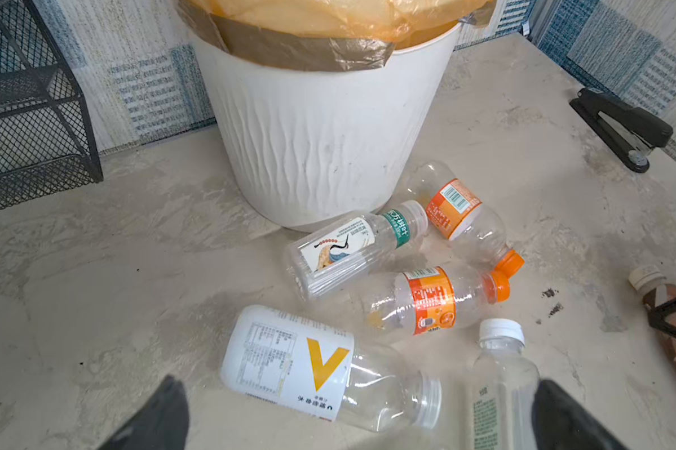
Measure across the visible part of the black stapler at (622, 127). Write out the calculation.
True size ≈ 13.5 cm
Opposite edges: (577, 94), (651, 148)
Apparent size = √((651 - 577)² + (148 - 94)²) = 92 px
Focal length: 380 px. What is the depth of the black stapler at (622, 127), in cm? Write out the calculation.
Depth = focal length · true size / apparent size = 380 · 13.5 / 92 = 55.8 cm
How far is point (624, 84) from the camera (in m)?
0.69
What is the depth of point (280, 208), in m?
0.41
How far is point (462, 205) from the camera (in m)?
0.42
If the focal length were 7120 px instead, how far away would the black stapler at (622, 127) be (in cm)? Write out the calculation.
Depth = focal length · true size / apparent size = 7120 · 13.5 / 92 = 1044.8 cm
